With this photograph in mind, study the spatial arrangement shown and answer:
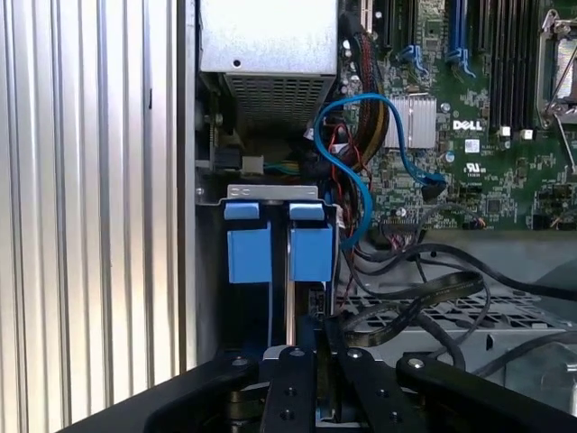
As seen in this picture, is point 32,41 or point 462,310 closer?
point 462,310

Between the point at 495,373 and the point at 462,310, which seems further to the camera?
the point at 462,310

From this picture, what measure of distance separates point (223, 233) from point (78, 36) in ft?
0.855

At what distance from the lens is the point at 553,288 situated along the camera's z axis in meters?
0.269

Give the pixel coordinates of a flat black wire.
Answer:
(425, 290)

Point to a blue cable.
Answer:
(364, 192)

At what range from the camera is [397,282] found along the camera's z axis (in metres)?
0.331

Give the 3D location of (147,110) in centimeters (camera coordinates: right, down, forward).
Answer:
(-12.5, -9.9, 31.7)

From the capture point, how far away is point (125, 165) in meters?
0.317

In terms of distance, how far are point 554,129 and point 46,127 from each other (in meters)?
0.452

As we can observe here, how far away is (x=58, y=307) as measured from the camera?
31.8 centimetres

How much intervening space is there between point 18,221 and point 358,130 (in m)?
0.303

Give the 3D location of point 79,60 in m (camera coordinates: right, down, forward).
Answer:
(-0.182, -0.141, 0.309)

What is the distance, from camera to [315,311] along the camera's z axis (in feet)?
0.600

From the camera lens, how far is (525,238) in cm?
33.6

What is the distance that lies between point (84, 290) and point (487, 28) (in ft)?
1.393

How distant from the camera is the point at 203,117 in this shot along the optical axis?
179 millimetres

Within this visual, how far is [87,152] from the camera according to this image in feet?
1.028

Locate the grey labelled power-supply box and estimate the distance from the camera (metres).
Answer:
(266, 36), 0.160 metres

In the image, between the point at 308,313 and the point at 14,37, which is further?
the point at 14,37
